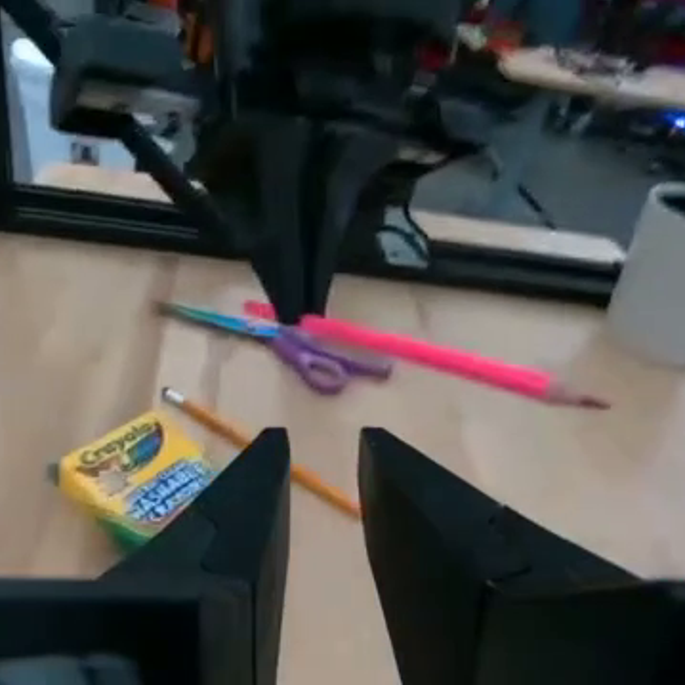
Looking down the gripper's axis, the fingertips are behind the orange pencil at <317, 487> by 247 mm.
